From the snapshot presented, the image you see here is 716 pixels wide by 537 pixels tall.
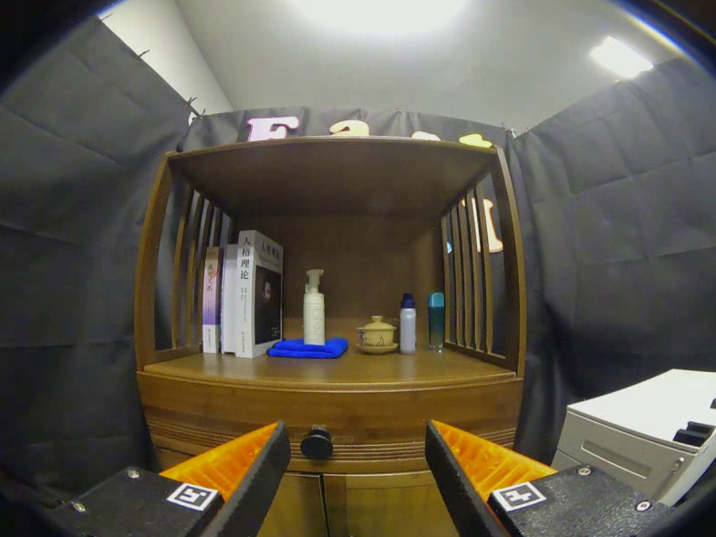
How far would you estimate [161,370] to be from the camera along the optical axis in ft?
1.057

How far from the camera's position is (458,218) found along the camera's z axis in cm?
60.0

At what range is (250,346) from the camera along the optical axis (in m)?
0.489

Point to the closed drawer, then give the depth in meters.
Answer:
(331, 412), 0.308 meters

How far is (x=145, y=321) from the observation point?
0.340m

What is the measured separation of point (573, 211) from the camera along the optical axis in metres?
1.091

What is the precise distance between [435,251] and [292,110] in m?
1.496

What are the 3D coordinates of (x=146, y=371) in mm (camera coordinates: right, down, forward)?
(-295, 153, 313)

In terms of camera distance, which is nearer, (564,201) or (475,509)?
(475,509)

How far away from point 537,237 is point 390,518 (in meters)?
1.418

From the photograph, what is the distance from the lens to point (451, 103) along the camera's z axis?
2043 millimetres

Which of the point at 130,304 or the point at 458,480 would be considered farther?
the point at 130,304

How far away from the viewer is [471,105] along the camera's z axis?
6.644 ft

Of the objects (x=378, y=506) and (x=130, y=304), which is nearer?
(x=378, y=506)

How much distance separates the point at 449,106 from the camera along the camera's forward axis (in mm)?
2042

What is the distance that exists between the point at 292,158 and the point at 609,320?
119.8cm

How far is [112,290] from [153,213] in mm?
644

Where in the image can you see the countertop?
(331,366)

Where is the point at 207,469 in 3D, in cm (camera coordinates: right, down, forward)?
(-6.0, 8.8, 7.9)
